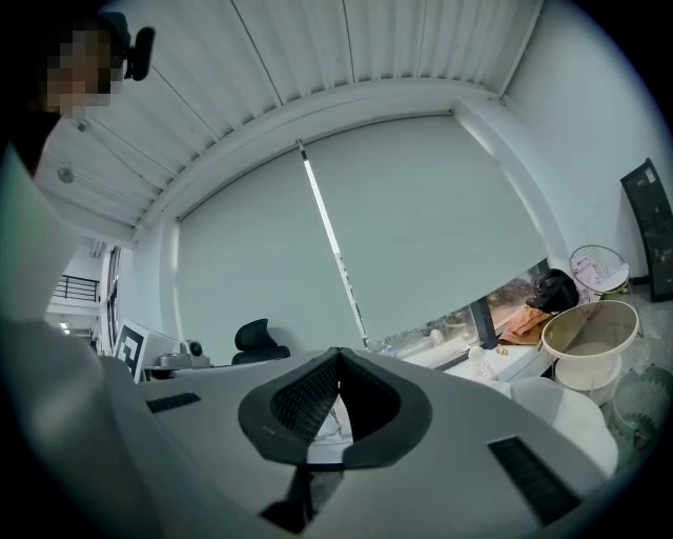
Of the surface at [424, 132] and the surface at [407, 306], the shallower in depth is the surface at [407, 306].
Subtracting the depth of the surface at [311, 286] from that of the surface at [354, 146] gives 7 inches.
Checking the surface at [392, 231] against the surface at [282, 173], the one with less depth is the surface at [392, 231].
